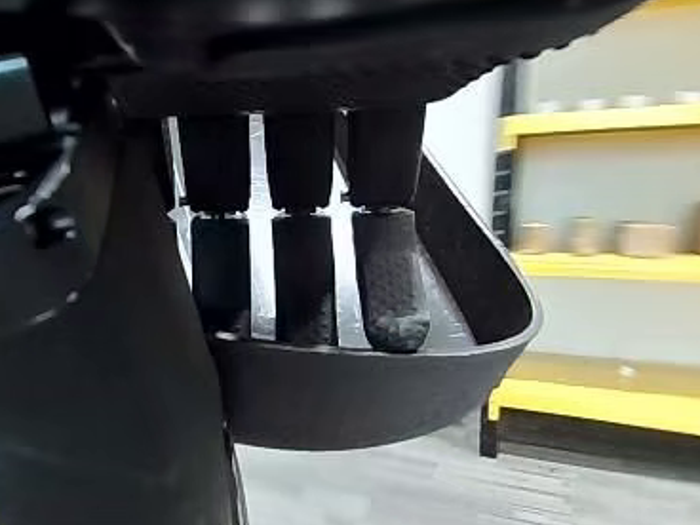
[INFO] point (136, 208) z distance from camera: 2.5 inches
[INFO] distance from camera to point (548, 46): 2.6 inches
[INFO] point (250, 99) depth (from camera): 2.9 inches
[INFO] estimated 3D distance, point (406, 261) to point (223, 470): 2.1 inches
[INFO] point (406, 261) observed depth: 4.6 inches
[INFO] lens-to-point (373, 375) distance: 3.8 inches
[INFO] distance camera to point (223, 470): 3.2 inches
